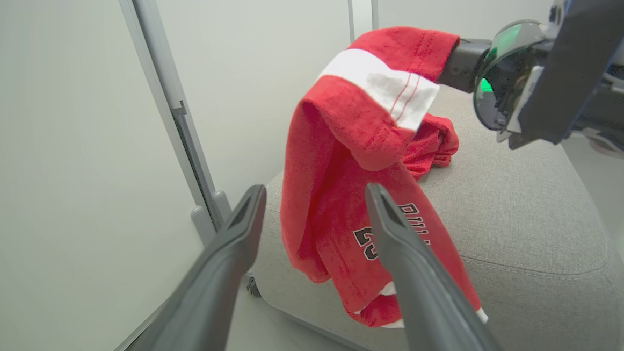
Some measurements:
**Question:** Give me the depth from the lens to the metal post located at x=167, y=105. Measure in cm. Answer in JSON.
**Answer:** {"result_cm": 60.2}

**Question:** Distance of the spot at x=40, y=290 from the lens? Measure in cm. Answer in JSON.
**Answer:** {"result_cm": 43.0}

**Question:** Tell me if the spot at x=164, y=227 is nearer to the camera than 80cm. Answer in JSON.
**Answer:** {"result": true}

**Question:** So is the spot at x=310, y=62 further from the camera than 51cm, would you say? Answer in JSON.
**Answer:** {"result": true}

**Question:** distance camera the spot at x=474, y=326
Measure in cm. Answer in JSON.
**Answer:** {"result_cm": 5.2}

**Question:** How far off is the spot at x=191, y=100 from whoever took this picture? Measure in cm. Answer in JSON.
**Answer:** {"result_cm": 64.8}

